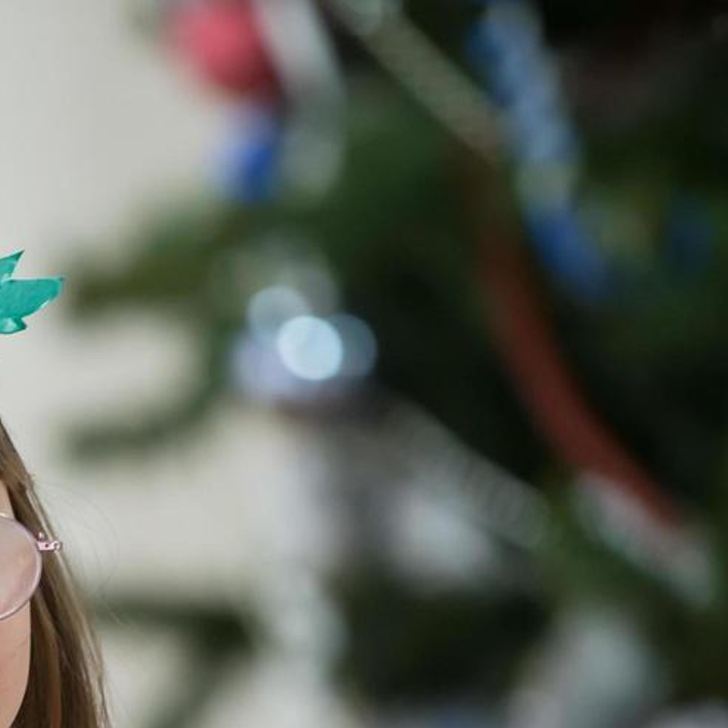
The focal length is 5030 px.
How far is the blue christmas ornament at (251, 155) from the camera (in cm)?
300.6
